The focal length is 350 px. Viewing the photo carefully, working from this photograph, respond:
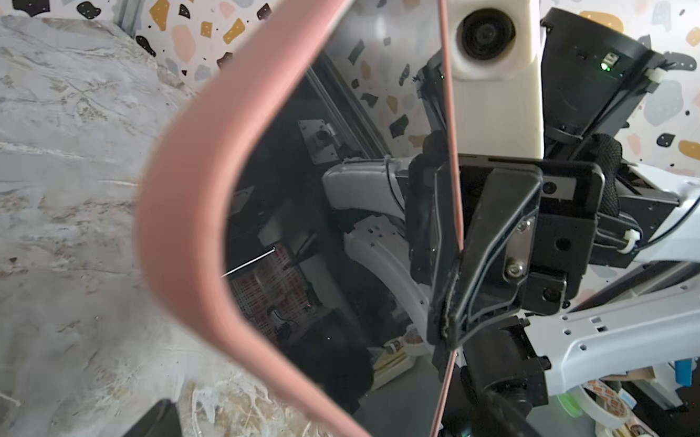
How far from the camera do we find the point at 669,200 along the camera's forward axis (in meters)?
0.259

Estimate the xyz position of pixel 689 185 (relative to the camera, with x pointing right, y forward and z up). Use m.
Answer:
(0.260, 0.293, 0.024)

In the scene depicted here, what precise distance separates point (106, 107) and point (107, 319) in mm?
304

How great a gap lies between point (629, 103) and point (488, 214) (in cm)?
15.0

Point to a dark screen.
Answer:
[347,213]

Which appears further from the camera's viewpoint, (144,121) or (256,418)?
(144,121)

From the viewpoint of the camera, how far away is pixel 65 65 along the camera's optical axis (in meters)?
0.459

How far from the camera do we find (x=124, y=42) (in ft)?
1.927

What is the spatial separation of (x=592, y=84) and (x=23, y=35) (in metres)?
0.646

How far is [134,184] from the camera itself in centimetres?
39.8

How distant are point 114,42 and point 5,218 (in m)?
0.406

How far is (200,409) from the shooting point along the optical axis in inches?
11.35

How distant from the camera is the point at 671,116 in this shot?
578 millimetres

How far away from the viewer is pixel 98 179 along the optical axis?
1.222 feet

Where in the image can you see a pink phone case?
(210, 160)

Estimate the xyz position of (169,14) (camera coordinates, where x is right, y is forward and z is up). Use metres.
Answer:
(-0.346, 0.649, 0.363)

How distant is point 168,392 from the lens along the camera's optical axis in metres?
0.281

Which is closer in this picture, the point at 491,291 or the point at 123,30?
the point at 491,291

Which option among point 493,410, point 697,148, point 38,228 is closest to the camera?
point 493,410
